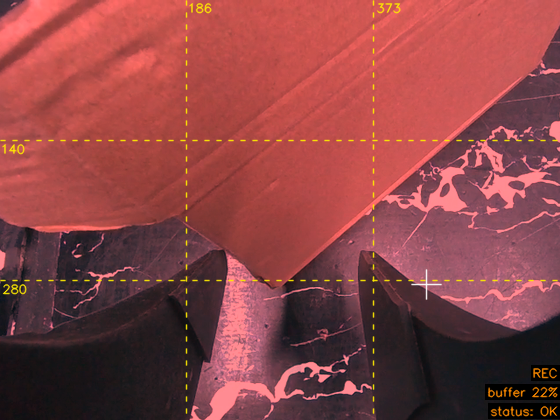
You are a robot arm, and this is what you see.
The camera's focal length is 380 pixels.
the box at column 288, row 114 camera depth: 11 cm
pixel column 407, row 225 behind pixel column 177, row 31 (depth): 14 cm
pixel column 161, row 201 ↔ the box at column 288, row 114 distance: 4 cm
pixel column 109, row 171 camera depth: 9 cm
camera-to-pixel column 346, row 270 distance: 22 cm
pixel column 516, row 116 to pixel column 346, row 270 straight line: 14 cm
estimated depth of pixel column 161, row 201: 11 cm
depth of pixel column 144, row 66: 8 cm
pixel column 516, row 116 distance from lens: 23 cm
